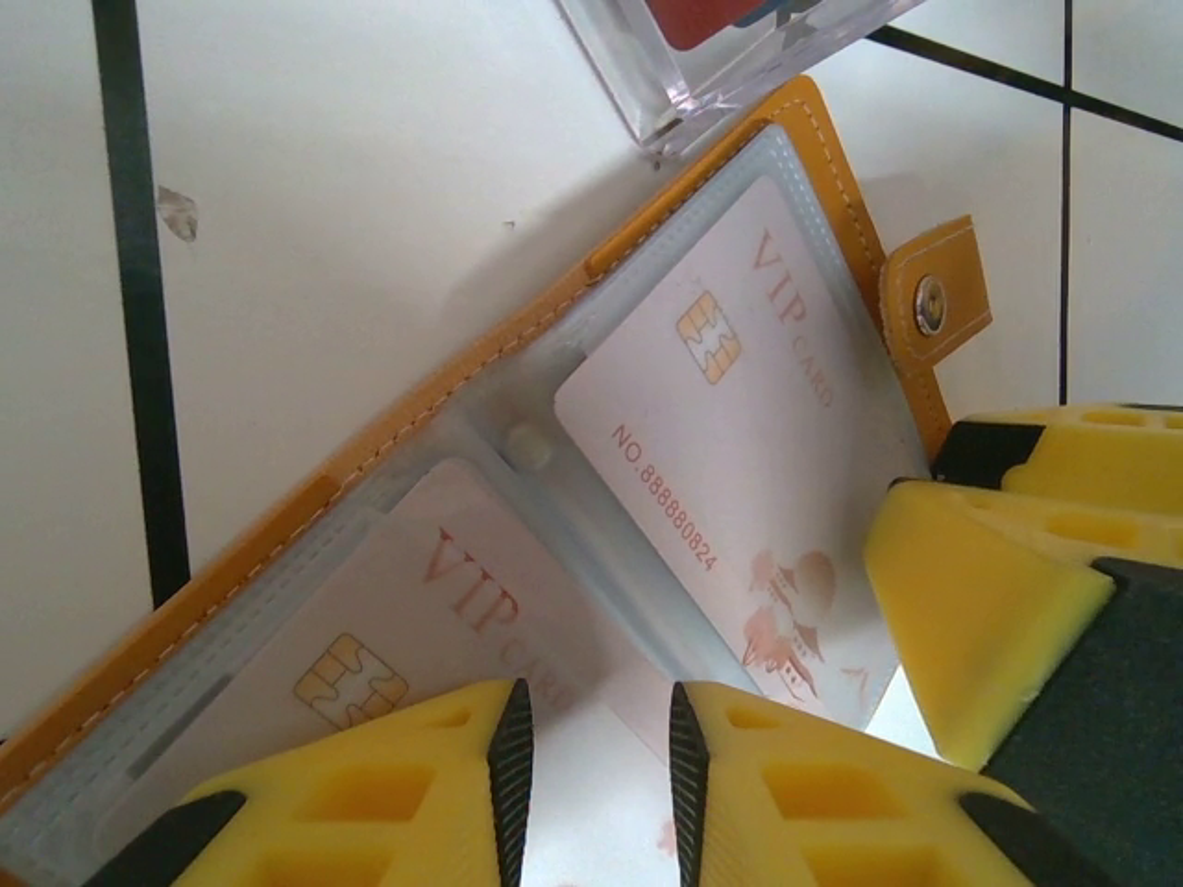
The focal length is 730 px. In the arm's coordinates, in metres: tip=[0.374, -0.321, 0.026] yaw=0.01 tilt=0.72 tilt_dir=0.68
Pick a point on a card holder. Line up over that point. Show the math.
Card holder: pixel (483, 411)
Where the gripper would land: (573, 699)
Gap right in the image ≈ -0.013 m
Gap up in the image ≈ 0.038 m
Image right, in the arm's axes = (cos(yaw), sin(yaw)) = (cos(0.01), sin(0.01)) = (1.000, 0.010)
Image up, in the arm's axes = (-sin(yaw), cos(yaw)) = (-0.010, 1.000)
Move = gap right * image right + gap up * image up = -0.013 * (1.000, 0.010) + 0.038 * (-0.010, 1.000) = (-0.013, 0.038) m
Goal = tip + move = (0.374, -0.321) + (-0.013, 0.038) = (0.361, -0.283) m
Distance to move = sqrt((-0.013)^2 + 0.038^2) = 0.040 m
Already lined up (within 0.02 m)? 0.040 >= 0.02, so no
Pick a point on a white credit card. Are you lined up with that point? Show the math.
White credit card: pixel (725, 411)
Where the gripper would land: (573, 699)
Gap right in the image ≈ 0.026 m
Gap up in the image ≈ 0.039 m
Image right, in the arm's axes = (cos(yaw), sin(yaw)) = (cos(0.01), sin(0.01)) = (1.000, 0.010)
Image up, in the arm's axes = (-sin(yaw), cos(yaw)) = (-0.010, 1.000)
Move = gap right * image right + gap up * image up = 0.026 * (1.000, 0.010) + 0.039 * (-0.010, 1.000) = (0.026, 0.039) m
Goal = tip + move = (0.374, -0.321) + (0.026, 0.039) = (0.400, -0.282) m
Distance to move = sqrt(0.026^2 + 0.039^2) = 0.047 m
Lined up (within 0.02 m)? 0.047 >= 0.02, so no
